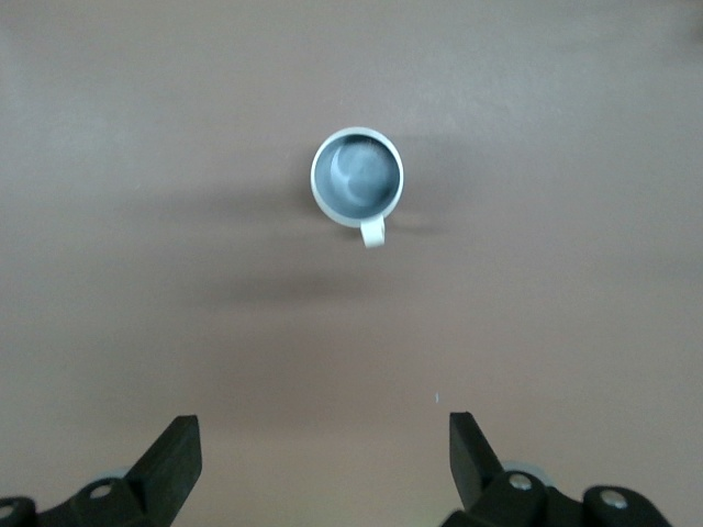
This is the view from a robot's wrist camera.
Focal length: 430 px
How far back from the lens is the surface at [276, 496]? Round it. 60 centimeters
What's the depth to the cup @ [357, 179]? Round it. 47 centimeters
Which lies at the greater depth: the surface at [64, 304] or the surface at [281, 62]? the surface at [64, 304]
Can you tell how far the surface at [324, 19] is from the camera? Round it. 43 centimeters
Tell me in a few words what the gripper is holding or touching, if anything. Nothing
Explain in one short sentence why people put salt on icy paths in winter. Salt lowers the freezing point of water, which helps the ice melt.
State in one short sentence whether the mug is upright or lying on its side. The mug is standing upright.
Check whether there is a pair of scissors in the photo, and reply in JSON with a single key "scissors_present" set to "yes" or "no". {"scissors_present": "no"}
